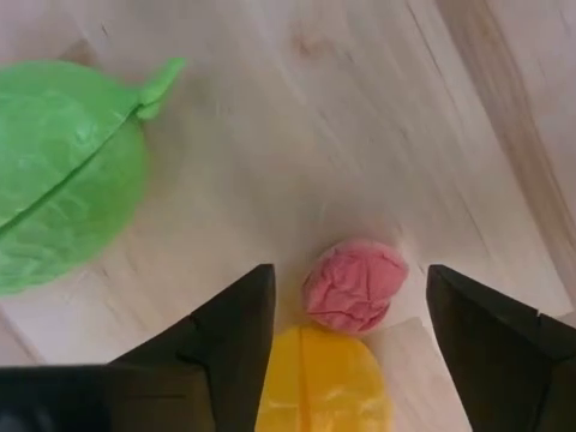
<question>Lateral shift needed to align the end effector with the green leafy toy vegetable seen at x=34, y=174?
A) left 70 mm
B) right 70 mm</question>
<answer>A</answer>
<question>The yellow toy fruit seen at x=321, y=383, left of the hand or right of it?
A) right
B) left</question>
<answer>B</answer>
